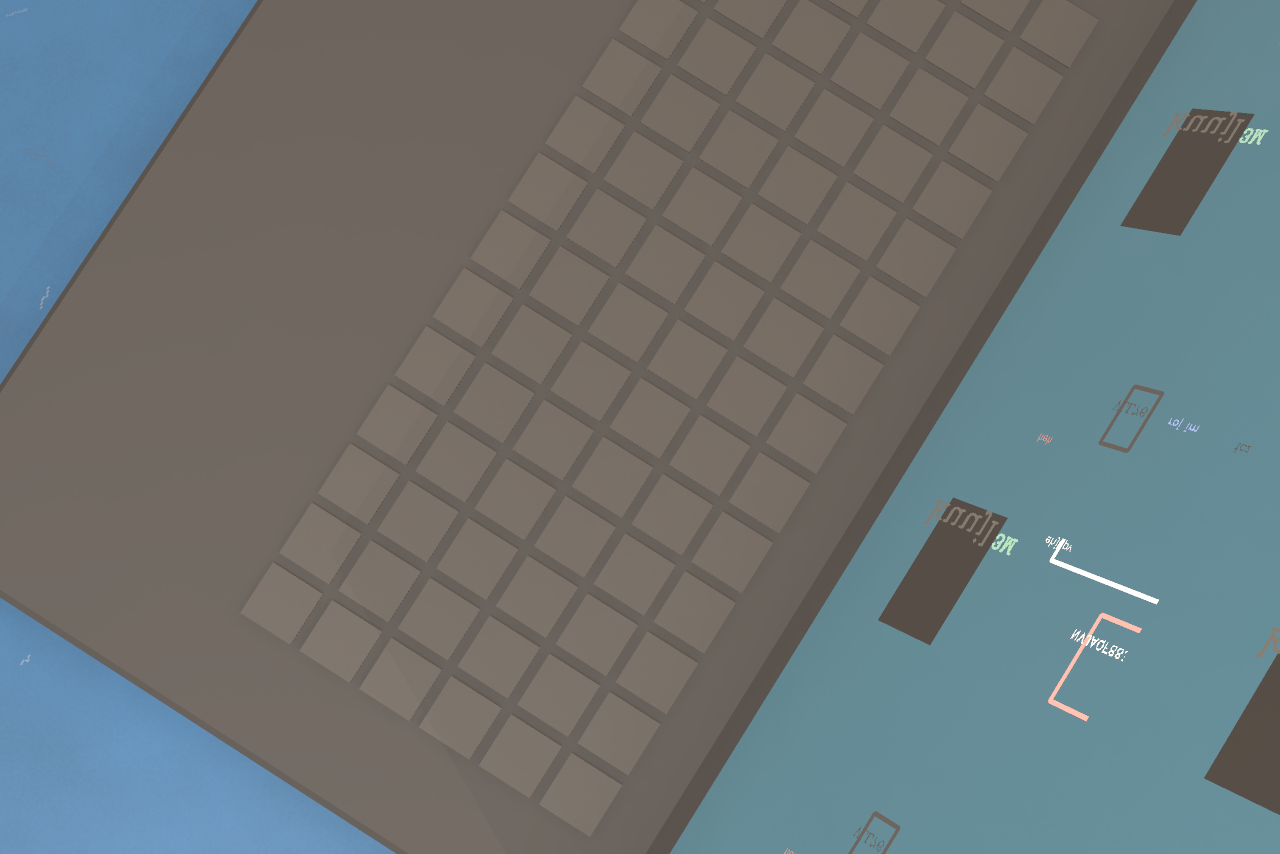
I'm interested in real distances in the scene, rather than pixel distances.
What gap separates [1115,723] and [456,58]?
0.26 meters

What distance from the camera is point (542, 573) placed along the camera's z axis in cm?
57.1

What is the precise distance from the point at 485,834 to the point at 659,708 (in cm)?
5.7

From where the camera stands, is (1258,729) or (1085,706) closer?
(1258,729)

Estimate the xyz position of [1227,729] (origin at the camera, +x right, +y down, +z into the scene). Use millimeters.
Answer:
(121, 63, 440)

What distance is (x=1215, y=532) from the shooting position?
472mm

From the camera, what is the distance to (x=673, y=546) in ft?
1.88

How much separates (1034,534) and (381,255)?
194 mm

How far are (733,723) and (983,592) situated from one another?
85mm

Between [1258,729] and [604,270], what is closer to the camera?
[1258,729]

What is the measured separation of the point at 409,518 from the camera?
0.57 metres

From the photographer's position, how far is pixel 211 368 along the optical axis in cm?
57.9

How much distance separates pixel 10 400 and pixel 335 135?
0.11 metres

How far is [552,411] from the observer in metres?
0.58

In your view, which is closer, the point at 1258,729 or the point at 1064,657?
the point at 1258,729

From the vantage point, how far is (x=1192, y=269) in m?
0.52

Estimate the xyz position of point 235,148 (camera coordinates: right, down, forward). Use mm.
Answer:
(-111, -77, 586)

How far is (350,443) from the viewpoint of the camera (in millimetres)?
576

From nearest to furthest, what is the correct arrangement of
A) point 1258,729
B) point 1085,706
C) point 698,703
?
point 1258,729 → point 1085,706 → point 698,703

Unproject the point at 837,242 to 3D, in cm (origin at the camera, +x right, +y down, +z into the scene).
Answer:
(5.4, -5.0, 58.2)

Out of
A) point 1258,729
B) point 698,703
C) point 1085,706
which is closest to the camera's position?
point 1258,729

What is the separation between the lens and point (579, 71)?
589mm

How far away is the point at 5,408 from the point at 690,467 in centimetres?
18.7
